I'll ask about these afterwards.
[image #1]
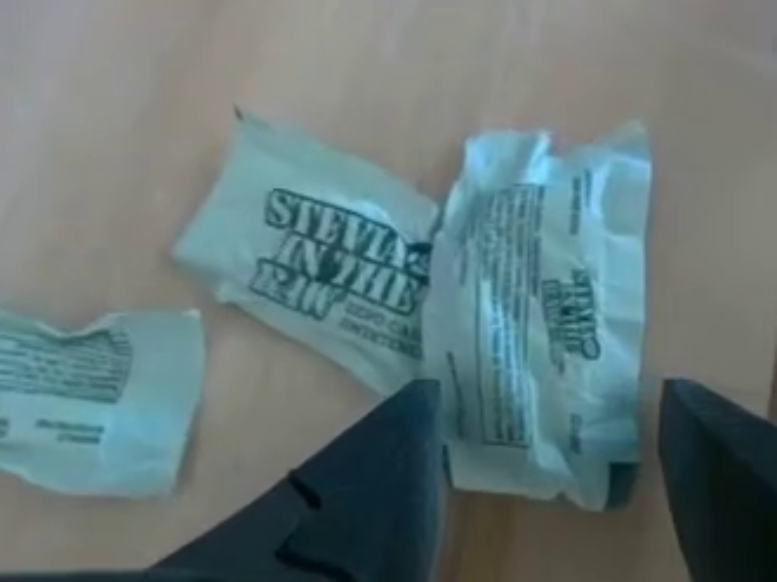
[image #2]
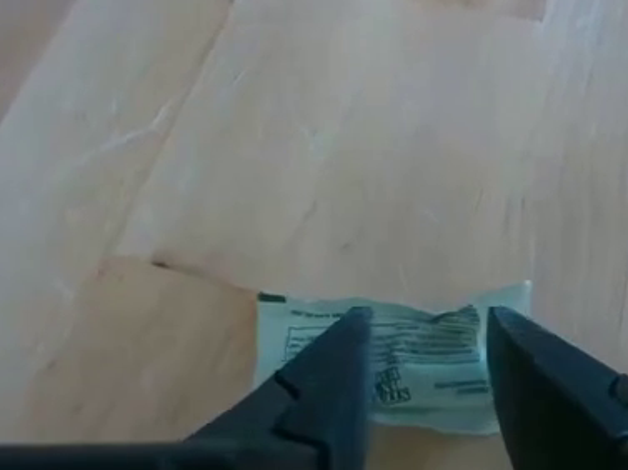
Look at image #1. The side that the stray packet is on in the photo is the left.
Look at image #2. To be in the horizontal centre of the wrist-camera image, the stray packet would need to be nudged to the left.
